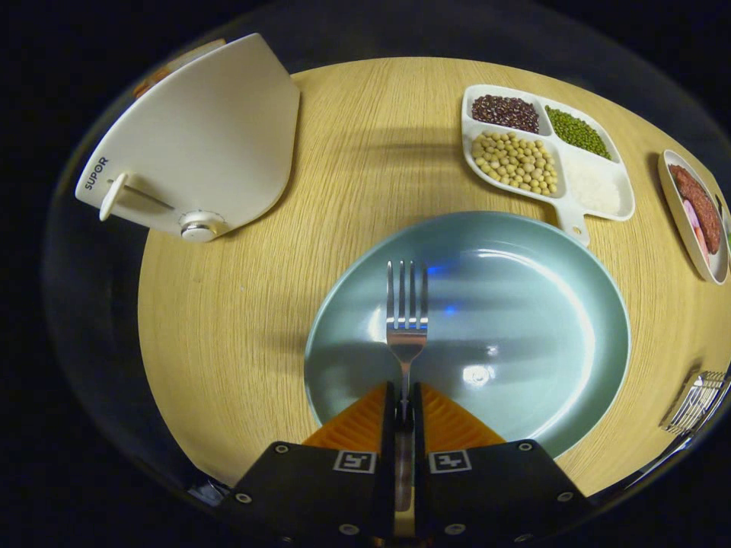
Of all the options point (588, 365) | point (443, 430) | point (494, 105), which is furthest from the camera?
point (494, 105)

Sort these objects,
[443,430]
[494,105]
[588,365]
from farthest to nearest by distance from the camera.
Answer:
1. [494,105]
2. [588,365]
3. [443,430]

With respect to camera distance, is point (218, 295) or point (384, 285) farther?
point (218, 295)

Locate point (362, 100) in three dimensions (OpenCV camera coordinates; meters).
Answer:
(-0.014, -0.219, 0.210)

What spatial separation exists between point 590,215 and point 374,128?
0.691ft

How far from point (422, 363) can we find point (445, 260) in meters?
0.077

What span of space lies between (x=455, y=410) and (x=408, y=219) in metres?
0.142

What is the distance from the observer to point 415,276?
0.490 ft

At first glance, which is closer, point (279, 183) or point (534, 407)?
point (534, 407)

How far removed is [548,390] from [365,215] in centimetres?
20.1

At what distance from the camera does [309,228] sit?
18.9 centimetres

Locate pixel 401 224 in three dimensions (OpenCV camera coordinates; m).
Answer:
(0.025, -0.040, 0.172)

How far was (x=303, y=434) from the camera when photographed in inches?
6.56

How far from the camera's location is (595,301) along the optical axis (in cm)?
11.0

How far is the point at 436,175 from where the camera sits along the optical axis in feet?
0.568

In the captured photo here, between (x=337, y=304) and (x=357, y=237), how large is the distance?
6.3 centimetres

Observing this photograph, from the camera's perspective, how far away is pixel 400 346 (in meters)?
0.142

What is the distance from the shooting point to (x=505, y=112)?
154mm

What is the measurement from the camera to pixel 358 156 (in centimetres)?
19.3

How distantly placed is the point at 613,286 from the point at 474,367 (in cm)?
11.2

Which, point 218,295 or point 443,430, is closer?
point 443,430

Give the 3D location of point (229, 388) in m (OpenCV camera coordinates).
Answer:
(-0.134, 0.119, 0.187)

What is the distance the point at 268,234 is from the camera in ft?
0.646
